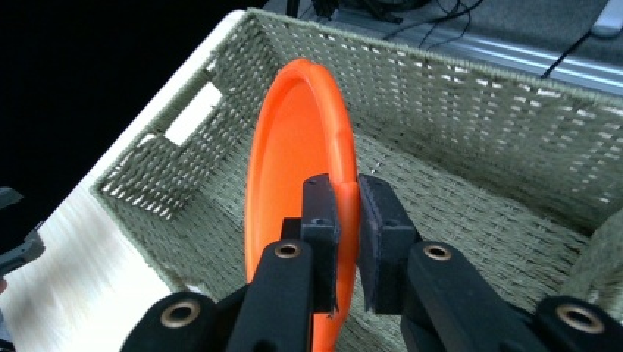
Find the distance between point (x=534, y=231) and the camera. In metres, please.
0.270

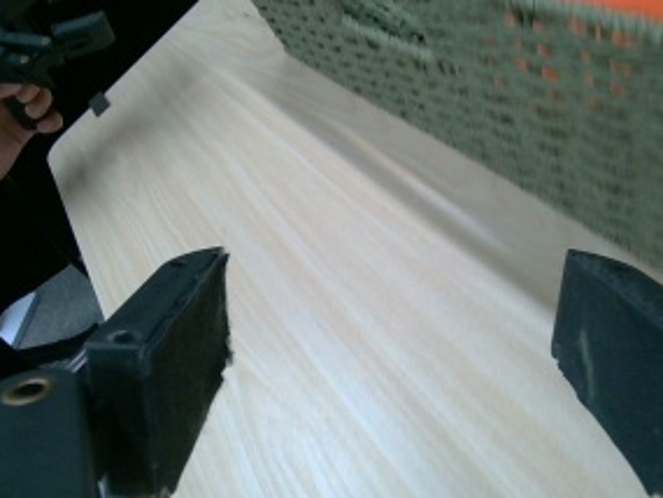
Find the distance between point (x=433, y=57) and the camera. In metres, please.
0.223

